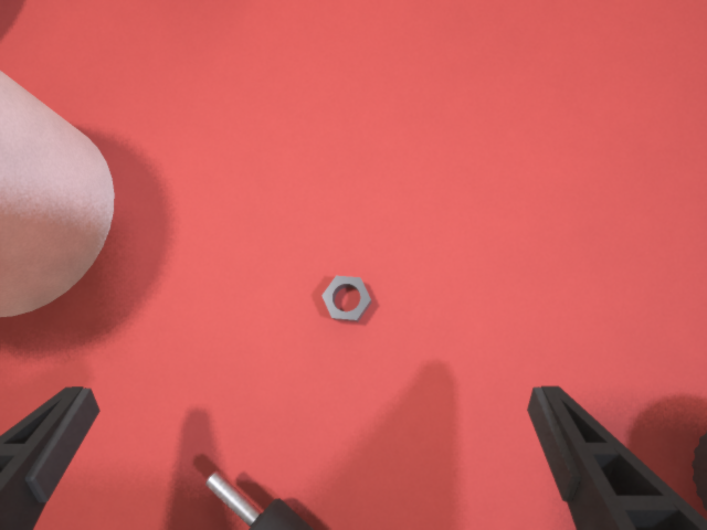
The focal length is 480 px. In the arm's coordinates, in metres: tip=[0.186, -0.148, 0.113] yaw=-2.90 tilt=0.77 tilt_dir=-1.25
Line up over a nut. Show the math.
Nut: at (339, 286)
Spot straight below the gripper: (331, 391)
Error right in the picture ~ 0.002 m
Error up in the picture ~ 0.030 m
Picture right, in the arm's axes = (cos(yaw), sin(yaw)) = (cos(-2.90), sin(-2.90)) = (-0.971, -0.239)
Picture up, in the arm's axes = (-sin(yaw), cos(yaw)) = (0.239, -0.971)
Move = error right * picture right + error up * picture up = 0.002 * (-0.971, -0.239) + 0.030 * (0.239, -0.971) = (0.005, -0.030) m
New position = tip + move = (0.186, -0.148) + (0.005, -0.030) = (0.191, -0.178) m
Distance to move = sqrt(0.005**2 + (-0.030)**2) = 0.030 m
Lined up before the move (within 0.02 m)? 0.030 >= 0.02, so no
